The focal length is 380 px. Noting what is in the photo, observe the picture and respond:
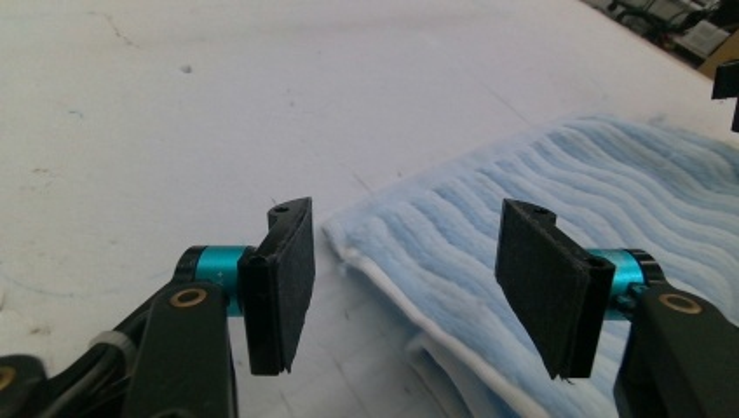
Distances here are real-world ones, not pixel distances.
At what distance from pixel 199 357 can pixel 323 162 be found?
0.139m

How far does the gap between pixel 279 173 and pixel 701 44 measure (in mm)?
3413

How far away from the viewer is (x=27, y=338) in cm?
10.8

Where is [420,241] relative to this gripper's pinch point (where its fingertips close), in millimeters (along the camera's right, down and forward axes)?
(13, 7, 52)

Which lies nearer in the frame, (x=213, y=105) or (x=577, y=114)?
(x=213, y=105)

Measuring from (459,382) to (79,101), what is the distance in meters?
0.195

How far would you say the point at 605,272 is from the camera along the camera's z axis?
69mm

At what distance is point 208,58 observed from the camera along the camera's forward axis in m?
0.214

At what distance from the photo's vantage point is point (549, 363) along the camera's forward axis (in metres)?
0.079

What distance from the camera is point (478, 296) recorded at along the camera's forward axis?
0.149 metres

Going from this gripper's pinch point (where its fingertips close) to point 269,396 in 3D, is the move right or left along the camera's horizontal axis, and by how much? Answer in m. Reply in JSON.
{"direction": "left", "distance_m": 0.040}

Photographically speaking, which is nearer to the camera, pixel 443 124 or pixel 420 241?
pixel 420 241

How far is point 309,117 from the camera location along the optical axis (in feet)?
0.669

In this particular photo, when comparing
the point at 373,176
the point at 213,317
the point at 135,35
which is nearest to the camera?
the point at 213,317

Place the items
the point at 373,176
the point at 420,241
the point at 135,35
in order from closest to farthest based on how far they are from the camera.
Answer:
the point at 420,241
the point at 373,176
the point at 135,35

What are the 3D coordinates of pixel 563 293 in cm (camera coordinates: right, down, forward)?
(3.8, 1.7, 7.5)

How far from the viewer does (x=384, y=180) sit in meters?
0.187

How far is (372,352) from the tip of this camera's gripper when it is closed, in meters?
0.047

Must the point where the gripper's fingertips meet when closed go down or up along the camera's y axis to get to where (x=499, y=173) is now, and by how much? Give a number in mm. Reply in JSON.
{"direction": "up", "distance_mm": 28}

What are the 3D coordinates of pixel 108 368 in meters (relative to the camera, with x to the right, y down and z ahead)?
(-0.041, 0.025, 0.059)

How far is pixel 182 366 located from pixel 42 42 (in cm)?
22.0

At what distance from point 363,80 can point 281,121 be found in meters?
0.071

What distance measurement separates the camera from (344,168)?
186 mm

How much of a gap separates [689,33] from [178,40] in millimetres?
3464

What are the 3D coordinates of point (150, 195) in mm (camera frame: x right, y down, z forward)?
(-86, -5, 148)

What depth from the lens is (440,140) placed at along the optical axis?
8.68 inches
